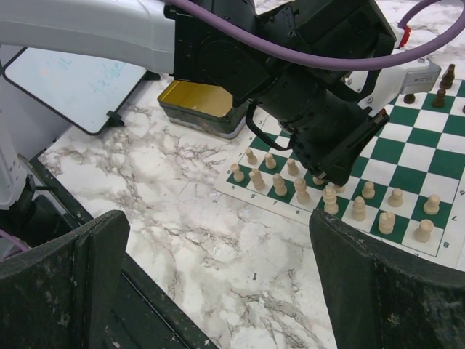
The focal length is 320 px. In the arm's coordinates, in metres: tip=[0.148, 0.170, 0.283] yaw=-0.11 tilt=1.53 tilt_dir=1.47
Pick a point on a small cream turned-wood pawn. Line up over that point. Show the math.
Small cream turned-wood pawn: pixel (279, 182)
Where the gripper would land: (297, 334)
Error right in the image ≈ 0.006 m, after correcting for the viewing angle (in raw pixels, the point is left of the landing spot)
Error up in the image ≈ 0.186 m
Image right, in the arm's axes = (cos(yaw), sin(yaw)) = (cos(-0.11), sin(-0.11)) = (0.994, -0.110)
Image up, in the arm's axes = (-sin(yaw), cos(yaw)) = (0.110, 0.994)
Move = error right · image right + error up · image up = 0.006 · (0.994, -0.110) + 0.186 · (0.110, 0.994) = (0.026, 0.184) m
Goal = tip + move = (0.148, 0.170) + (0.026, 0.184) = (0.174, 0.354) m
Distance to move = √(0.026² + 0.184²) = 0.186 m
Lined up before the move (within 0.02 m)? 0.186 ≥ 0.02, so no
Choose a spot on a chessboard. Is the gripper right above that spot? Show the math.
Chessboard: pixel (422, 158)
Where the gripper would land: (297, 334)
Error right in the image ≈ 0.199 m
Error up in the image ≈ 0.202 m
Image right, in the arm's axes = (cos(yaw), sin(yaw)) = (cos(-0.11), sin(-0.11)) = (0.994, -0.110)
Image up, in the arm's axes = (-sin(yaw), cos(yaw)) = (0.110, 0.994)
Move = error right · image right + error up · image up = 0.199 · (0.994, -0.110) + 0.202 · (0.110, 0.994) = (0.220, 0.179) m
Goal = tip + move = (0.148, 0.170) + (0.220, 0.179) = (0.368, 0.349) m
Distance to move = √(0.220² + 0.179²) = 0.284 m
Lined up (within 0.02 m)? 0.284 ≥ 0.02, so no
